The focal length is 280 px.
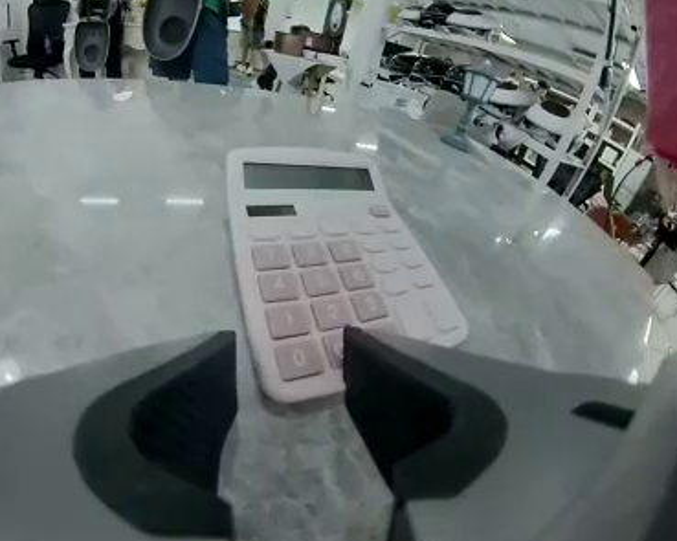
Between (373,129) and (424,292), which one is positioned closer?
(424,292)

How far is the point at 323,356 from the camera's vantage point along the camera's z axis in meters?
0.121

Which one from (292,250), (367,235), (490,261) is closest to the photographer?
(292,250)

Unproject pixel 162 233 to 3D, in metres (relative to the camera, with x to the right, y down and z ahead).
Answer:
(-0.108, -0.018, 0.148)

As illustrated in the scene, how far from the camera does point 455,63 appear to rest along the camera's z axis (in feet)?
5.691

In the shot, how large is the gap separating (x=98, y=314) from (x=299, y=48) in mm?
2066

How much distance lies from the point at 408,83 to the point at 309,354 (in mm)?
2436

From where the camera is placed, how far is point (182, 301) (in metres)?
0.126

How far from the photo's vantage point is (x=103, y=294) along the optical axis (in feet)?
0.357

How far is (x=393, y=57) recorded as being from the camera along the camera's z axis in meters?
2.153

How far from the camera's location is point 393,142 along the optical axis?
1.441 feet

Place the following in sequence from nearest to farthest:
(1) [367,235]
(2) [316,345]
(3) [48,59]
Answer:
(2) [316,345] < (1) [367,235] < (3) [48,59]

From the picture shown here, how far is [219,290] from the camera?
139 millimetres

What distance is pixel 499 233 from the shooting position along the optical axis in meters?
0.297

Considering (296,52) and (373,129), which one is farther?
(296,52)

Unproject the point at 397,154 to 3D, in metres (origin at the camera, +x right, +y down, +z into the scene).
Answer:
(0.093, -0.170, 0.395)

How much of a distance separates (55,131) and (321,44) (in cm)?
210.7

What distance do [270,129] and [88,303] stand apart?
310 mm

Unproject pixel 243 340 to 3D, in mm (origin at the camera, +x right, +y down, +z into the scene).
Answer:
(-43, 34, 126)

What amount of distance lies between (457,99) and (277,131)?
147.0 cm

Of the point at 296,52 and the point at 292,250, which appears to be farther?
the point at 296,52

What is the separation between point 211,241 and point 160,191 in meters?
0.068

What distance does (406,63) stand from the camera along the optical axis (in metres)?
2.032
